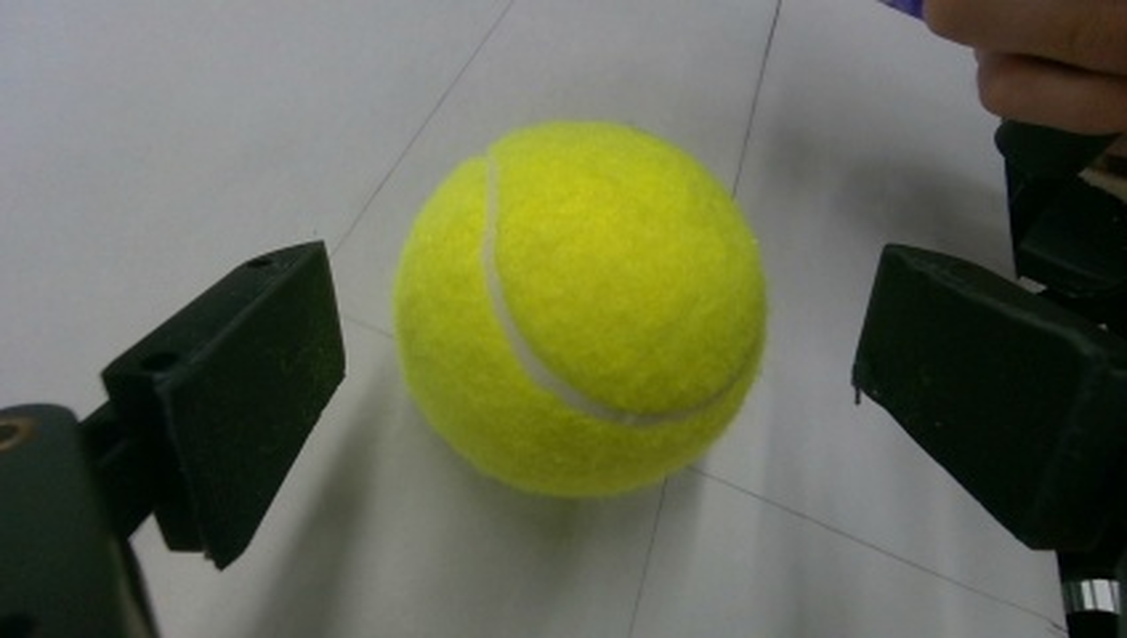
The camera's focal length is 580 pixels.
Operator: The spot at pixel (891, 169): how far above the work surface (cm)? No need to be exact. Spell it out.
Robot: zero centimetres
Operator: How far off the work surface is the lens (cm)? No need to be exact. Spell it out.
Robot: twelve centimetres
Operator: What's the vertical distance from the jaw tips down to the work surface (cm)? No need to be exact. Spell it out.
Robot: four centimetres
